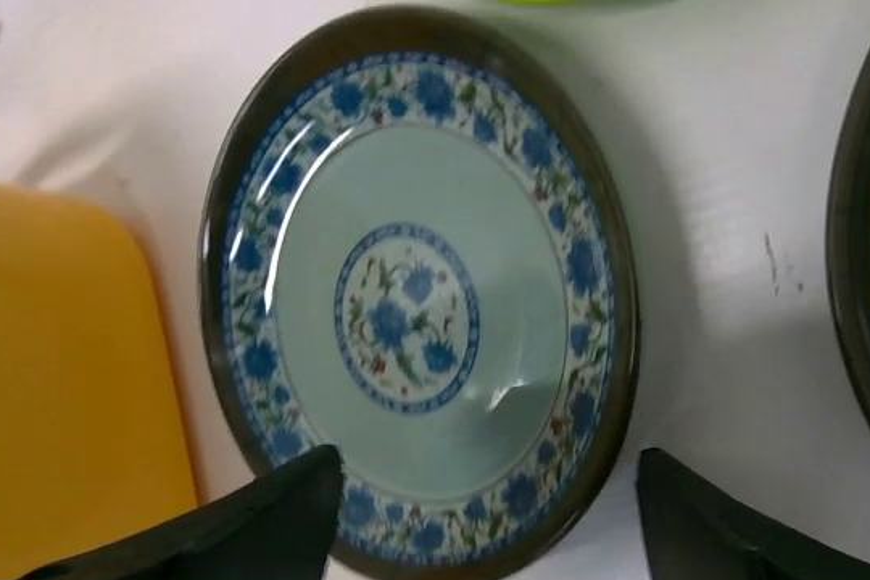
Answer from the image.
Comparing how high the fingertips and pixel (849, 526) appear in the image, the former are higher.
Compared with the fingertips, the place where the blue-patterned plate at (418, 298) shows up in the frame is higher.
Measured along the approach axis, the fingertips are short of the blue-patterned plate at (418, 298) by 51 millimeters.
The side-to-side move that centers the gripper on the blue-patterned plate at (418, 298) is 21 millimeters to the left.
